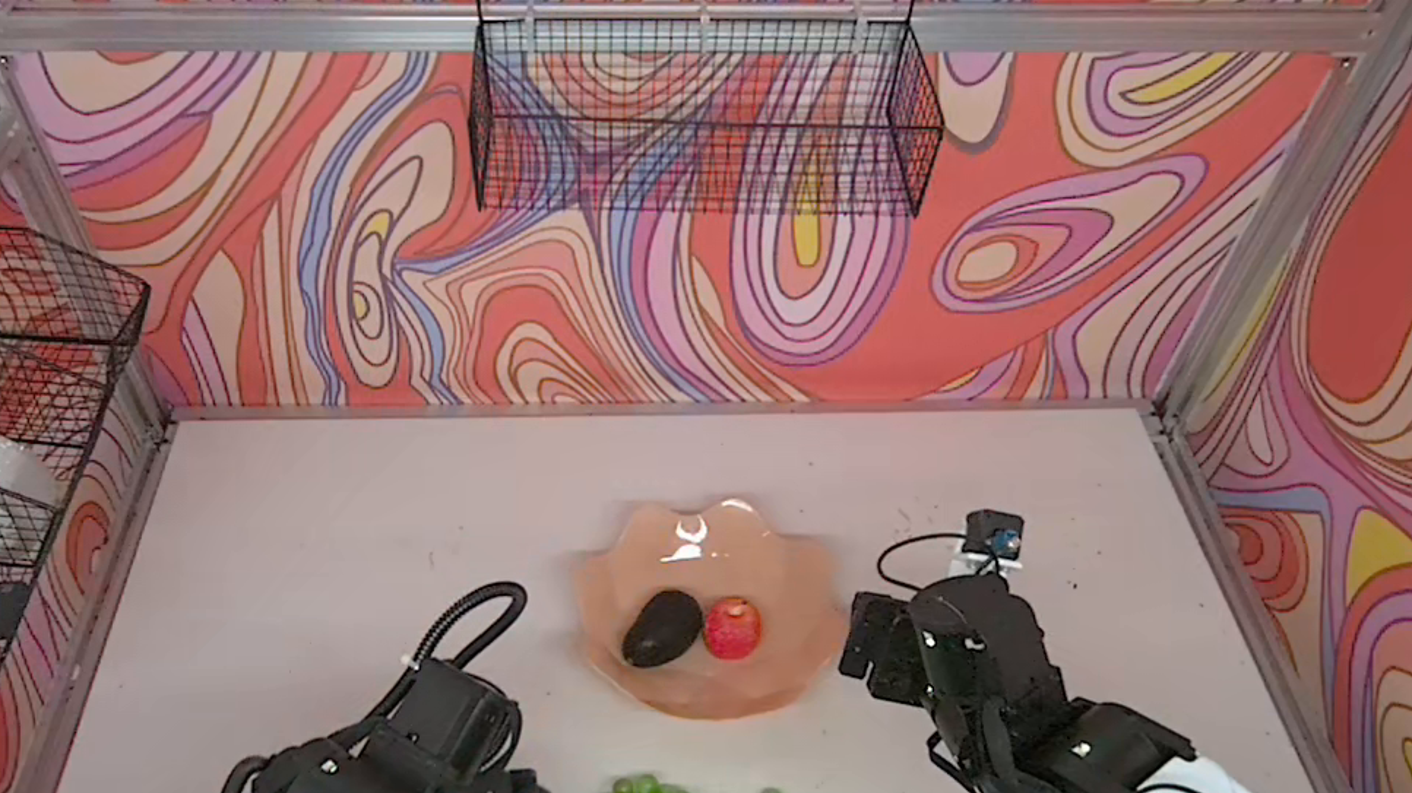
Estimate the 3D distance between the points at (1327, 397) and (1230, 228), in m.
0.209
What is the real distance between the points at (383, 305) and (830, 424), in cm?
52.6
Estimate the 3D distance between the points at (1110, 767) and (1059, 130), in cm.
70.1
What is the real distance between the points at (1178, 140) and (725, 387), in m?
0.521
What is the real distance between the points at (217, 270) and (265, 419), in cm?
18.8
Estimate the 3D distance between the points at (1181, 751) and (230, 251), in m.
0.971
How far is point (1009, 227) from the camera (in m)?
1.110
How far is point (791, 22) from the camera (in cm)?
90.4
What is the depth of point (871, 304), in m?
1.187
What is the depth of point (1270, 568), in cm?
111.5
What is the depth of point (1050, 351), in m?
1.245
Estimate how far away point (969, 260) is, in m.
1.141
